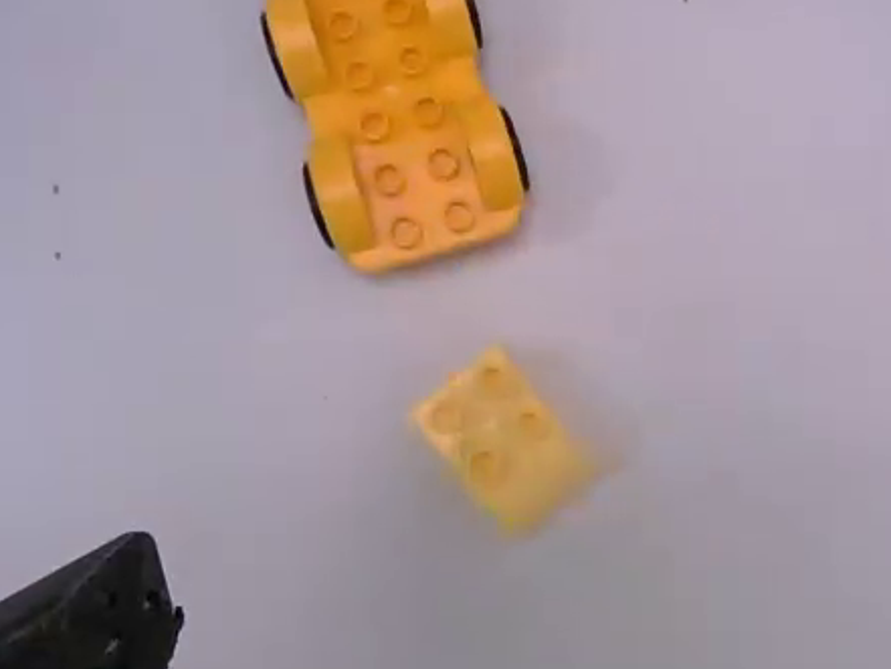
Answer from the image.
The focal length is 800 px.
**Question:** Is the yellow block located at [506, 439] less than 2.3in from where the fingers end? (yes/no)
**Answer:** no

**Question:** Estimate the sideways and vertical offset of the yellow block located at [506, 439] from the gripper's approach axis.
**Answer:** left 0.5in, down 2.4in

